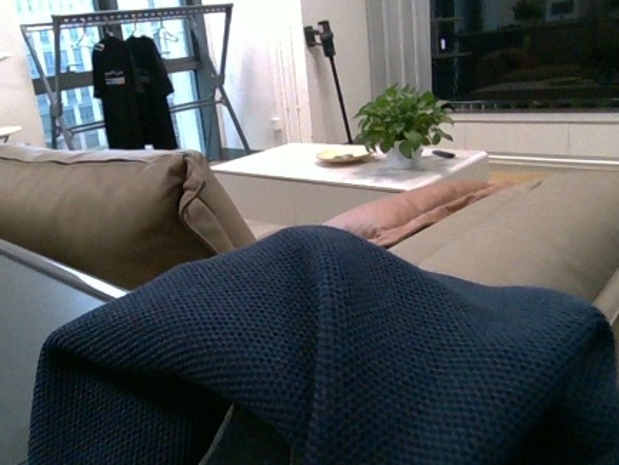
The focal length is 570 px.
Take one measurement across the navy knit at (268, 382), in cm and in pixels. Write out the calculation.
Physical size: about 8.6 cm
Opposite edges: (36, 382), (618, 382)
Size in pixels = 618 - 36 = 582 px
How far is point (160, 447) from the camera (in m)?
0.086
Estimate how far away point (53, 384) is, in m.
0.090
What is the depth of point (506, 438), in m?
0.063
